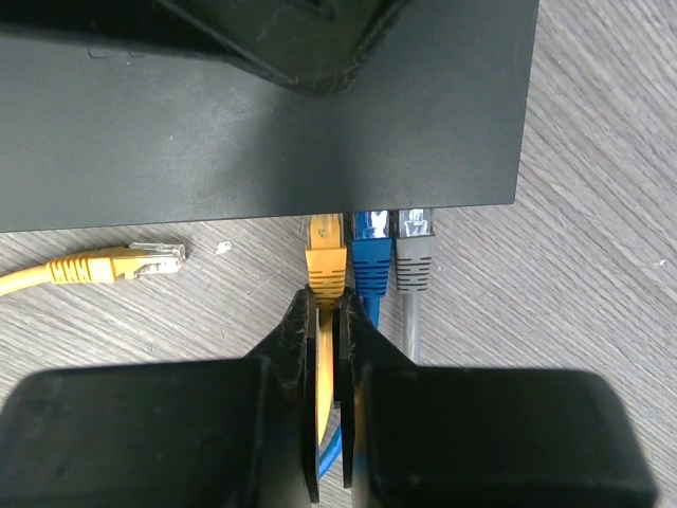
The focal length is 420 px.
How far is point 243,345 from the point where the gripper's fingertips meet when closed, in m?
0.045

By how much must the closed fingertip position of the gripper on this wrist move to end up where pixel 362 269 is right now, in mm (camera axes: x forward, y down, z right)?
(-11, -13, 10)

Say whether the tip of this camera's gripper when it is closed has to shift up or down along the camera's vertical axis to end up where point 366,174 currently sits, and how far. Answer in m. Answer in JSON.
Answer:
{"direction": "up", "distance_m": 0.040}

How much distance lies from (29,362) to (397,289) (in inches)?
5.88

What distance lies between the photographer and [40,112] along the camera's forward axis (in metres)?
0.106

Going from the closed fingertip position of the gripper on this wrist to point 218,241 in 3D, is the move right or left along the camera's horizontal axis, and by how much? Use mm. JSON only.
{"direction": "left", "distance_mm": 41}

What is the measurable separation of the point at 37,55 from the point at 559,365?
216mm

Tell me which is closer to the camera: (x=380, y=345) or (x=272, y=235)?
(x=380, y=345)

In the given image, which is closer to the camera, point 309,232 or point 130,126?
point 130,126

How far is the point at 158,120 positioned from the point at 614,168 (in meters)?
0.154

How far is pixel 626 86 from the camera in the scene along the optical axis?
0.139 meters

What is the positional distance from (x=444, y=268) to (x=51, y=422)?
0.144 metres

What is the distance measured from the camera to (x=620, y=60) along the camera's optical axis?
135 mm

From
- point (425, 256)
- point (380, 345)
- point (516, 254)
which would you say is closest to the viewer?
point (380, 345)

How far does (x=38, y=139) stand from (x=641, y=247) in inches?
8.23

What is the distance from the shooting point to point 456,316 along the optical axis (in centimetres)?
17.0

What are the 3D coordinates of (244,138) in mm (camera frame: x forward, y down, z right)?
(112, -31, -26)

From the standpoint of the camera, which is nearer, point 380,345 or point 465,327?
point 380,345

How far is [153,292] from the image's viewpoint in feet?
0.513

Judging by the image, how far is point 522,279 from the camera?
0.165 metres

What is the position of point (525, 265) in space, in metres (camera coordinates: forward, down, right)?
(0.163, 0.005, 0.073)

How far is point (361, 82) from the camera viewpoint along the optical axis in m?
0.108

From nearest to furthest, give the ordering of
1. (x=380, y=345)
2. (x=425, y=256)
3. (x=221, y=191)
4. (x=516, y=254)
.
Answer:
(x=380, y=345), (x=221, y=191), (x=425, y=256), (x=516, y=254)

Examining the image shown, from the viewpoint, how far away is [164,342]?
16.5 cm

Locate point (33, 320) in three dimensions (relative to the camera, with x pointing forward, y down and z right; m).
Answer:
(0.157, 0.026, -0.118)

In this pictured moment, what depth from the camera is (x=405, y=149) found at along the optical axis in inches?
4.55

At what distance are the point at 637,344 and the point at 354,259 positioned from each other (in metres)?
0.141
